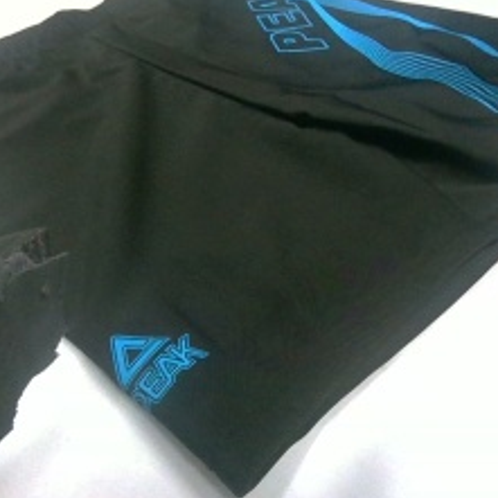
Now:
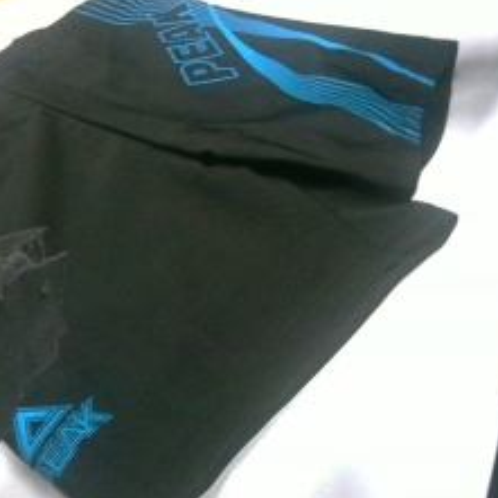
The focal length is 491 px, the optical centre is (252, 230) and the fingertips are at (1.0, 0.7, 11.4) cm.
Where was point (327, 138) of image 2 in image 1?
[426, 110]
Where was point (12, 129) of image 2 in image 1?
[106, 78]
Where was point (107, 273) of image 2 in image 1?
[199, 220]
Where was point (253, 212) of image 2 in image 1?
[347, 177]
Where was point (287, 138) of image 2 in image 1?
[383, 107]
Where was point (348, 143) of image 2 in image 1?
[448, 116]
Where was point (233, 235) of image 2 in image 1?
[327, 196]
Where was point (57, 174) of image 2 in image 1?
[150, 123]
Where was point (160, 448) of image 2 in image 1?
[256, 391]
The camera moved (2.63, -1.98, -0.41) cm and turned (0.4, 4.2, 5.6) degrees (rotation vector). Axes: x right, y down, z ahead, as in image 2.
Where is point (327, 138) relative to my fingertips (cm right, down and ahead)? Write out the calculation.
Match in image 1: (426, 110)
Lens distortion: small
With the camera's turn undone = (426, 110) rotated by (-0.4, -4.2, -5.6) degrees = (374, 102)
Parallax in x = 374 - 327 = 47 px
Pixels from centre = 374 - 252 = 122 px
Depth = (focal length · move right - pixels from centre · move ahead) / parallax = (491 · 2.63 - 122 · (-0.41)) / 47 = (1291.33 - (-50.02)) / 47 = 1341.35 / 47 = 28.5 cm
Right of the camera = (x - centre x) · depth / focal length = (327 - 252) · 28.5 / 491 = 4.4 cm
Down from the camera = (y - centre y) · depth / focal length = (138 - 230) · 28.5 / 491 = -5.3 cm
Offset = (right, down, depth) - fingertips = (4.4, -5.3, 28.5) - (1.0, 0.7, 11.4) = (3.4, -6.0, 17.1) cm
Would the fingertips close on that exact spot? no
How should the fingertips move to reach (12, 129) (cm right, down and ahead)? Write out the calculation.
Match in image 1: (106, 78)
Lens distortion: small
With the camera's turn undone = (106, 78) rotated by (-0.4, -4.2, -5.6) degrees = (52, 95)
Parallax in x = 52 - 12 = 40 px
Pixels from centre = 52 - 252 = -200 px
Depth = (focal length · move right - pixels from centre · move ahead) / parallax = (491 · 2.63 - (-200) · (-0.41)) / 40 = (1291.33 - 82) / 40 = 1209.33 / 40 = 30.2 cm
Right of the camera ≈ -14.9 cm
Down from the camera ≈ -6.3 cm
Offset = (right, down, depth) - fingertips = (-14.9, -6.3, 30.2) - (1.0, 0.7, 11.4) = (-15.9, -7.0, 18.8) cm
Would the fingertips close on that exact spot? no
